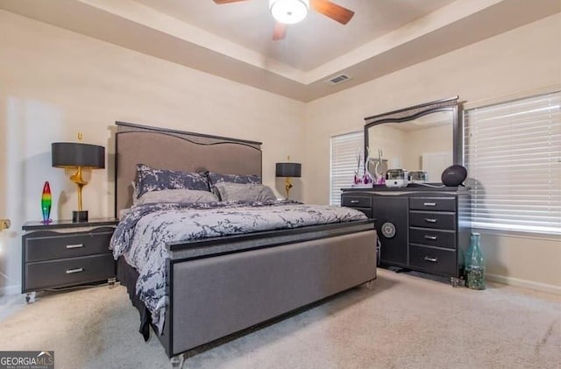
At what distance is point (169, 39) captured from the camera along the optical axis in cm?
309

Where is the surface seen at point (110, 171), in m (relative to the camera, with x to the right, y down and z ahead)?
(-1.94, -0.15, 3.17)

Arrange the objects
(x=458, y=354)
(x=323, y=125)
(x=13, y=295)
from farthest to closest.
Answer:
(x=323, y=125) → (x=13, y=295) → (x=458, y=354)

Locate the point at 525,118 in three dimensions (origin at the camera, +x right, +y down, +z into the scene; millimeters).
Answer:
(2466, -662, 2807)

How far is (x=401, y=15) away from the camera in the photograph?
2938 mm

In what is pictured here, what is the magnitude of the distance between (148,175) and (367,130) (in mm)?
3007

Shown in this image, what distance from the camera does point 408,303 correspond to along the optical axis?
7.70ft

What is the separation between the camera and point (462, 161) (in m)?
3.18

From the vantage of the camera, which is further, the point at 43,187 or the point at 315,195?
the point at 315,195

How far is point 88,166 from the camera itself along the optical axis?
2660mm

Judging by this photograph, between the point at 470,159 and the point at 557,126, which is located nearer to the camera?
the point at 557,126

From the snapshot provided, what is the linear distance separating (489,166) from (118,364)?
367cm

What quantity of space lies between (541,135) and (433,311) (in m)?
2.06

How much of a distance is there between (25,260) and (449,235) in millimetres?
3823

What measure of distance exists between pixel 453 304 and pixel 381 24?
2.91 metres

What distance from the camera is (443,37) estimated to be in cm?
301

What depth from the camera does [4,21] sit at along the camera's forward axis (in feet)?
8.65

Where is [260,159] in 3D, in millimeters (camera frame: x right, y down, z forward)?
(-312, -388, 4414)

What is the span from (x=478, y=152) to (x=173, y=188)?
3.40m

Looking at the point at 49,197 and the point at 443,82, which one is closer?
the point at 49,197

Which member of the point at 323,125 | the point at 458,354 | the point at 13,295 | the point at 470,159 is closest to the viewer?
the point at 458,354

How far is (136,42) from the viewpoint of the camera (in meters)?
3.15

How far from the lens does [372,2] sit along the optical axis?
273cm
